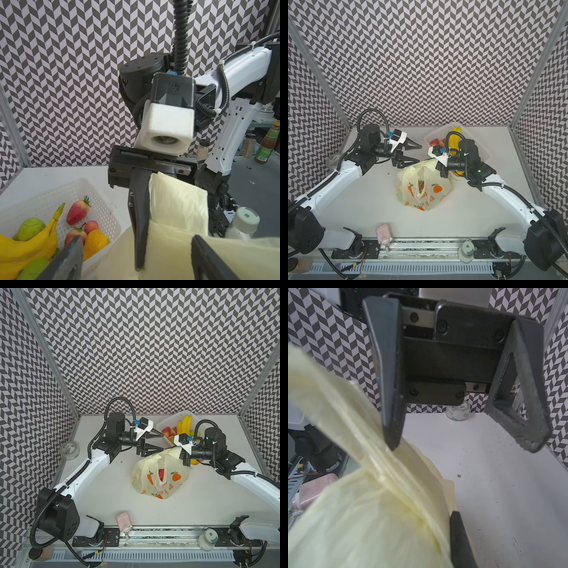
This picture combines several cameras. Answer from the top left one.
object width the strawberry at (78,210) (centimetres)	4.9
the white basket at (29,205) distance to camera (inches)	16.8
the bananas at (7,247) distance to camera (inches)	12.9
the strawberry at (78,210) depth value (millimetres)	455
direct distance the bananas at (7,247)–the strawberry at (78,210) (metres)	0.167
